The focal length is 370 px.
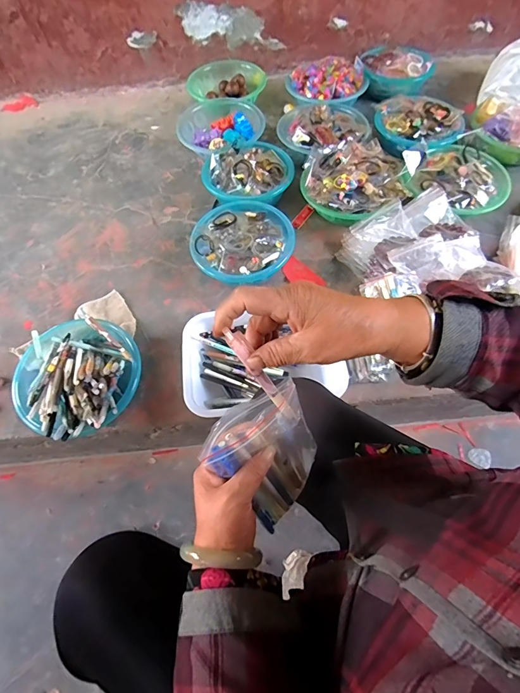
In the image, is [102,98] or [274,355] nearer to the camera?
[274,355]

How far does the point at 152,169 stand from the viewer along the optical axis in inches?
42.12

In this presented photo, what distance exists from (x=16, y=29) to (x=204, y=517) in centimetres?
153.0

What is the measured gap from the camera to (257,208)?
2.825 ft

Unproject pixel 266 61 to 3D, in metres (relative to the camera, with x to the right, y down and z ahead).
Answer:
(0.022, -0.966, 1.260)

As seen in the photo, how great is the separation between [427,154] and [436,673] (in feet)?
3.406

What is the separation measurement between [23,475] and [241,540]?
2.429 ft

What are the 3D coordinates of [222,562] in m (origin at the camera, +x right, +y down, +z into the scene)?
(-0.032, 0.185, 0.319)

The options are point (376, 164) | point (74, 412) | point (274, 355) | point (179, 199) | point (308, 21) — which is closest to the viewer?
point (274, 355)

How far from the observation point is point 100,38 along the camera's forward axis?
116.7 centimetres

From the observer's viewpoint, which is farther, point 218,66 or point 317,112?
point 218,66

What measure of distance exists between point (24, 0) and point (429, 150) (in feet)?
4.002

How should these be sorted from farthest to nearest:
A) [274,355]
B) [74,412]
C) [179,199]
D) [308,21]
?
[308,21] → [179,199] → [74,412] → [274,355]

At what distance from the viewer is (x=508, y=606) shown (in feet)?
0.647

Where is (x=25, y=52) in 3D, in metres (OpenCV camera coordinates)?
(-0.740, -0.929, 1.176)

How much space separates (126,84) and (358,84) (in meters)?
0.782

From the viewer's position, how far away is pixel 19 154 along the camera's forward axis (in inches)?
44.44

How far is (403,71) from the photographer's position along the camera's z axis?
1.115m

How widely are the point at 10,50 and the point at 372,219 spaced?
1269mm

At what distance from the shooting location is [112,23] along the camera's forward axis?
44.83 inches

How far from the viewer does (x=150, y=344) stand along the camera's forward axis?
78.6cm

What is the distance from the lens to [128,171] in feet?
3.484

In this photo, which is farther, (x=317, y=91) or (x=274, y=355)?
(x=317, y=91)
